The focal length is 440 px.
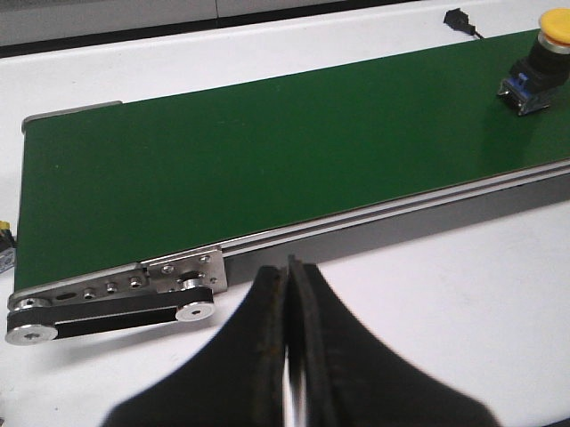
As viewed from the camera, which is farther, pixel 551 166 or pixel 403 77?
pixel 403 77

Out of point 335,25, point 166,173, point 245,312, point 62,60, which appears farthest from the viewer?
point 335,25

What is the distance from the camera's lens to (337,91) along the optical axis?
1.248ft

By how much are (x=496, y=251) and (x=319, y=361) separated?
0.35m

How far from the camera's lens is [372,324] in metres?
0.34

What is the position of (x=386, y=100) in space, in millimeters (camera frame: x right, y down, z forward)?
(87, -79, 374)

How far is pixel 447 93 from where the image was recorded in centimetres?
38.0

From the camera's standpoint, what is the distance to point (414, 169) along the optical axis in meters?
0.33

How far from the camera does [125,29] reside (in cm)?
53.1

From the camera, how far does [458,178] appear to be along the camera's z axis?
1.074 feet

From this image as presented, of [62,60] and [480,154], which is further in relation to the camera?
[62,60]

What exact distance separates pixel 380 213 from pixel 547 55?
17.1 centimetres

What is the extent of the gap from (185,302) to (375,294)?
0.15 metres

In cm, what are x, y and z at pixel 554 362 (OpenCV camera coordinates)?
(19.5, 12.3, 31.9)

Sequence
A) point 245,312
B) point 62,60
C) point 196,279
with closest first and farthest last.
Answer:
point 245,312
point 196,279
point 62,60

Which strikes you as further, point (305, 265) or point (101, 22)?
point (101, 22)

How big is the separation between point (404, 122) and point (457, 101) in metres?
0.05

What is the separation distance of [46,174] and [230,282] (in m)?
0.16

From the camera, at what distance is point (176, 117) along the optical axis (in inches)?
14.18

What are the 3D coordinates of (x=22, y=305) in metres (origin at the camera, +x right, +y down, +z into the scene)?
(-0.159, 0.067, 0.265)

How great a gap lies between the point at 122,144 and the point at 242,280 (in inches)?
5.65

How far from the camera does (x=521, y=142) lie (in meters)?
0.35

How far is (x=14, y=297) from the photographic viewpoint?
268 mm
